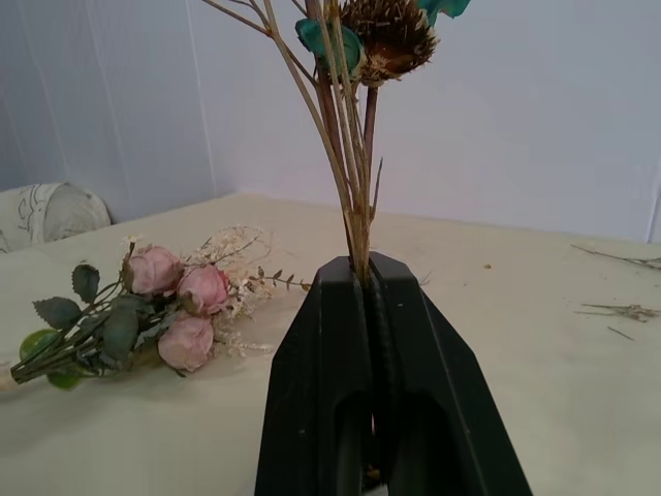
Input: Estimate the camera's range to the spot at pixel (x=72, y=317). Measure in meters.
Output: 0.26 meters
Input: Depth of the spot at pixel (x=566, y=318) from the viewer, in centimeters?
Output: 32 centimeters
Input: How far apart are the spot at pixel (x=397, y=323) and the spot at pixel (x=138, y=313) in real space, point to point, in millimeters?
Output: 241 millimeters
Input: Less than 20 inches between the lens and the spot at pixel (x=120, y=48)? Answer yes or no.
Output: no
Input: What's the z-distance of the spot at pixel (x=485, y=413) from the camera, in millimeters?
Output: 59 millimeters
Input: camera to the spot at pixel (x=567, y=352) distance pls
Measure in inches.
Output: 11 inches
